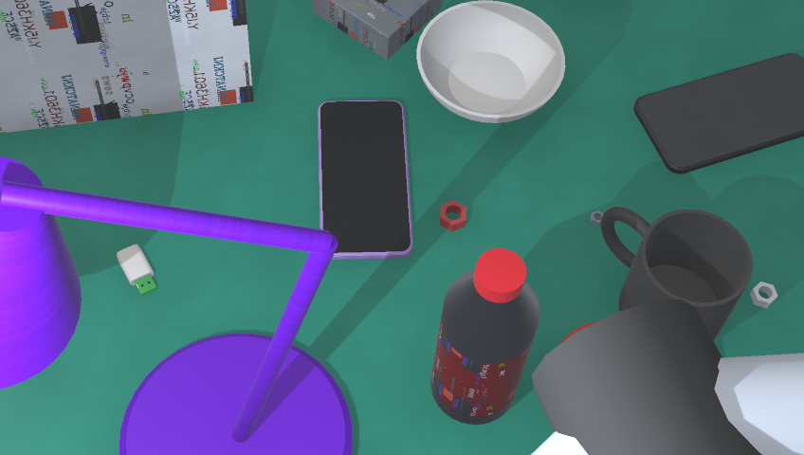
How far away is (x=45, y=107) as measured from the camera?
0.96 meters

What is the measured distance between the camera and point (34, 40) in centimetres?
89.3

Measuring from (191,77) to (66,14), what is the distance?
11.6cm

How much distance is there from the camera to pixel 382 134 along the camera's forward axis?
98.3 cm

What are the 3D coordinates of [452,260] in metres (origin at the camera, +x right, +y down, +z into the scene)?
(0.038, 0.024, 0.938)

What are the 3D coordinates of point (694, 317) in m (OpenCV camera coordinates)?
(0.121, 0.037, 0.524)

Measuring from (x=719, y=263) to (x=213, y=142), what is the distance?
39.1cm

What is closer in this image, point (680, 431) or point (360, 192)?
point (680, 431)

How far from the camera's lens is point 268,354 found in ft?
2.42

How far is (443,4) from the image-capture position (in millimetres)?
1066

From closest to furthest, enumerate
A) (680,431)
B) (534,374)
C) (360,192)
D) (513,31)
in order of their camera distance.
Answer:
1. (680,431)
2. (534,374)
3. (360,192)
4. (513,31)

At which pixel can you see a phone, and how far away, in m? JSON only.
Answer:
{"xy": [725, 114], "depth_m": 1.010}

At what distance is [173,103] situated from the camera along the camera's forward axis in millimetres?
985

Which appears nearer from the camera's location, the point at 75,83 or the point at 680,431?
the point at 680,431

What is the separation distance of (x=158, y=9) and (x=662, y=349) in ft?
1.70

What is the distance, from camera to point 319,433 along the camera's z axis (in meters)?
0.84

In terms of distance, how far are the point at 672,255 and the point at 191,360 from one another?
0.35m

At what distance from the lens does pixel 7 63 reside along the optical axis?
909 millimetres
